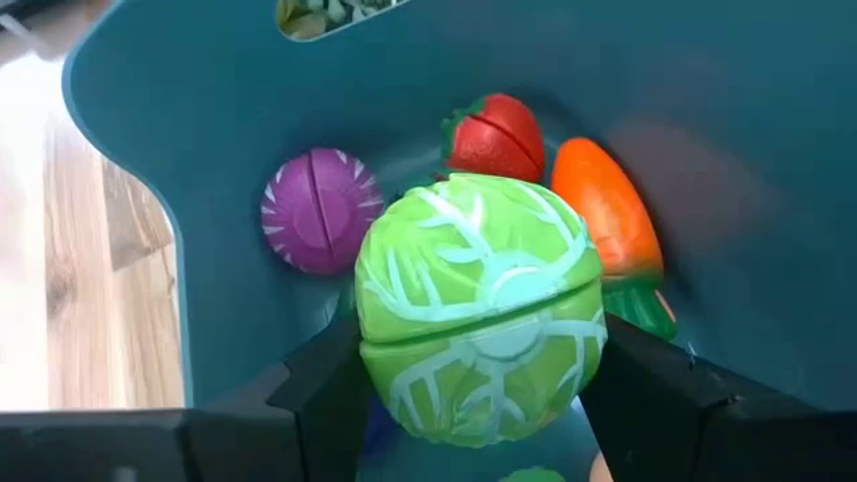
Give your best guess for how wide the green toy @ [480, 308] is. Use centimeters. 4.3 centimeters.
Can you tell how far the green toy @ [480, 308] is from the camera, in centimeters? 7.0 centimeters.
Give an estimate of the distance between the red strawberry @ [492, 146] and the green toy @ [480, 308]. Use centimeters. 12.2 centimeters.
